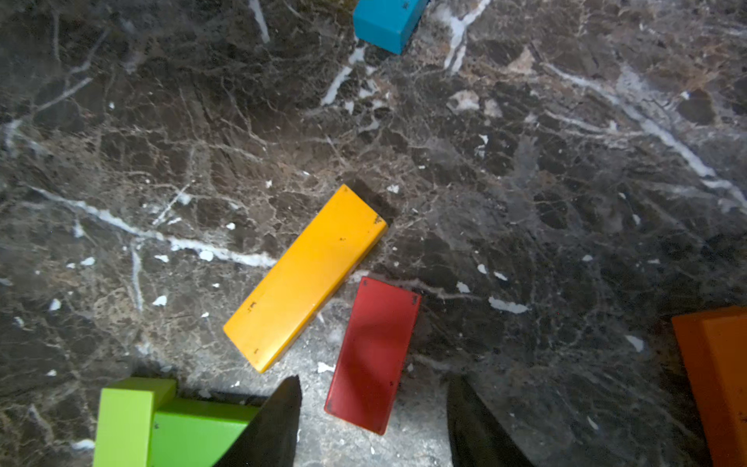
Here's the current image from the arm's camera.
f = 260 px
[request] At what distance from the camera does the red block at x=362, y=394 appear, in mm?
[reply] Its depth is about 118 millimetres.
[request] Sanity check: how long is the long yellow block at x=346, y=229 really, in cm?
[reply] Around 8.9 centimetres, longest side.
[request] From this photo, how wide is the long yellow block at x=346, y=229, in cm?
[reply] Maybe 2.9 centimetres.
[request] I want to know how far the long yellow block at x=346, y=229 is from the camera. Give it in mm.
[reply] I'd estimate 126 millimetres.
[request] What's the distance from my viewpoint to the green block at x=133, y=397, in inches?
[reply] Somewhere near 5.1 inches.
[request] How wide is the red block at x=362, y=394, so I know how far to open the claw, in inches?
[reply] Close to 1.1 inches.
